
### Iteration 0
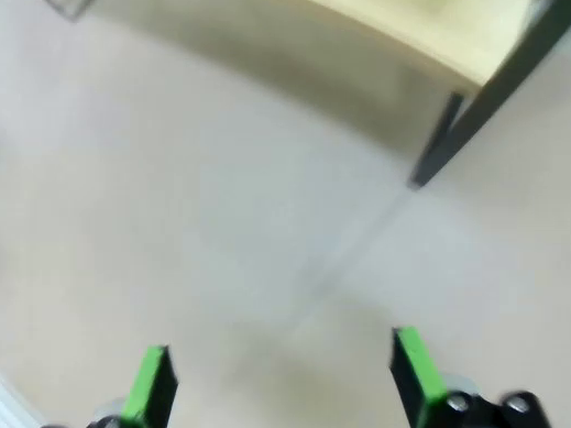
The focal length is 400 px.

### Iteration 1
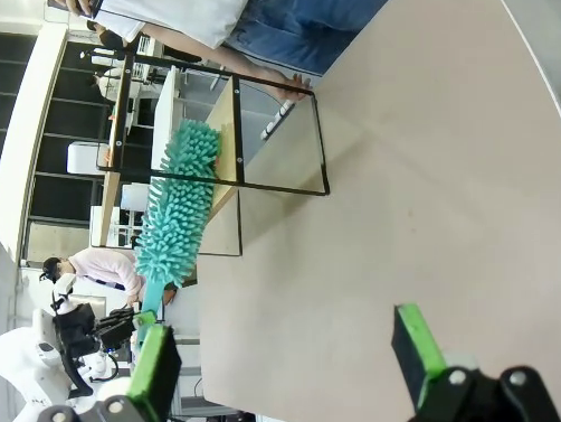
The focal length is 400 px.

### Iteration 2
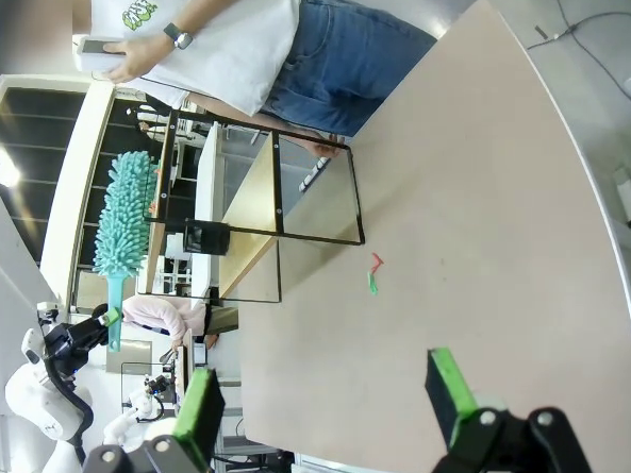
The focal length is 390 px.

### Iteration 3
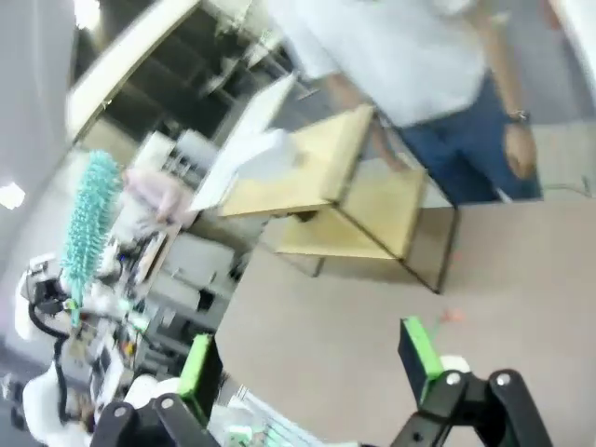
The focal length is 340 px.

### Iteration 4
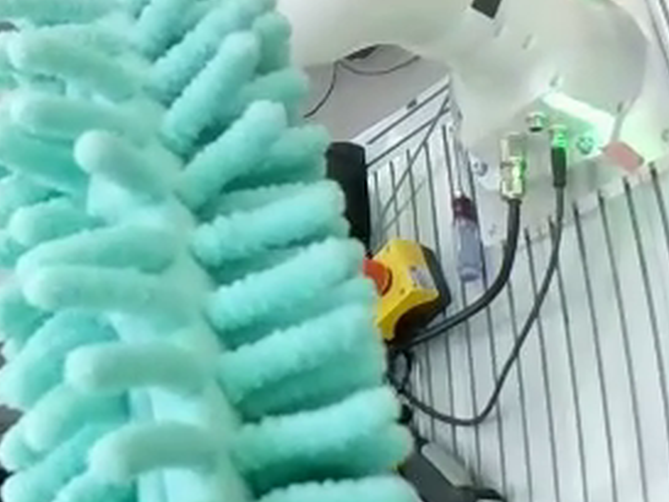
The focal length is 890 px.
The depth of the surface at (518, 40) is 69.3 centimetres.
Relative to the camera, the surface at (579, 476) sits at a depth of 71.4 centimetres.
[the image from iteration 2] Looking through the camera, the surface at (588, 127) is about 99.8 centimetres away.
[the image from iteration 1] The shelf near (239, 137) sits 59.5 centimetres from the camera.
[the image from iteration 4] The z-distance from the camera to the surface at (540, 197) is 78.8 centimetres.
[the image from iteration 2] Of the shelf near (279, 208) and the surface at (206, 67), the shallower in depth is the shelf near (279, 208).
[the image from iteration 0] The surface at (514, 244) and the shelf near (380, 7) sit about 23.0 centimetres from each other.
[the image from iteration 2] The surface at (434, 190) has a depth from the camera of 49.9 centimetres.
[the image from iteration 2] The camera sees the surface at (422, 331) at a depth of 49.1 centimetres.
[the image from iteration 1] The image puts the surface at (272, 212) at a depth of 83.2 centimetres.
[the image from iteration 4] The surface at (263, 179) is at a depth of 16.2 centimetres.
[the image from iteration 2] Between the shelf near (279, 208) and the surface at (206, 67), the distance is 39.4 centimetres.
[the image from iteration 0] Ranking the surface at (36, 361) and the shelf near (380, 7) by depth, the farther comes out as the surface at (36, 361).
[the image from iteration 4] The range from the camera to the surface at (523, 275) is 81.8 centimetres.
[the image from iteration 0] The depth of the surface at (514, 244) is 28.6 centimetres.
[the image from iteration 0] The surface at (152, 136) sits 33.2 centimetres from the camera.
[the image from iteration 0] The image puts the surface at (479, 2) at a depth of 14.8 centimetres.
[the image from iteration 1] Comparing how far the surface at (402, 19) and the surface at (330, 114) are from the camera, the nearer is the surface at (402, 19).
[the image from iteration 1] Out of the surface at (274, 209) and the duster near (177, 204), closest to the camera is the duster near (177, 204).
